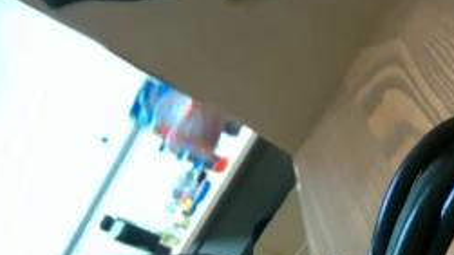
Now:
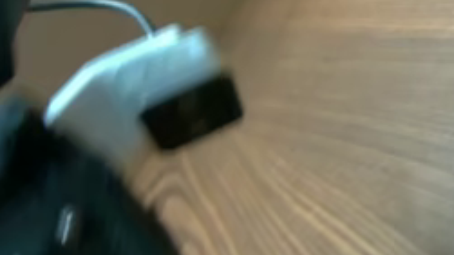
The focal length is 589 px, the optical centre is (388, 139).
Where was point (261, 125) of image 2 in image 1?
out of view
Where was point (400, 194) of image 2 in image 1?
out of view
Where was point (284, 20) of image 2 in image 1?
out of view
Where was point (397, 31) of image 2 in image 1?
out of view
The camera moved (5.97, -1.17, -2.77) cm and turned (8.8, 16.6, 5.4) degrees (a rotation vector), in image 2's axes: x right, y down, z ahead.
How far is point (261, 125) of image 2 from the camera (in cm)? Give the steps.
Match in image 1: out of view, so can't triangulate
Depth by eye: about 55.4 cm
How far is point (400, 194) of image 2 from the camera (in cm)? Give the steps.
Match in image 1: out of view, so can't triangulate
Depth by eye: about 33.4 cm
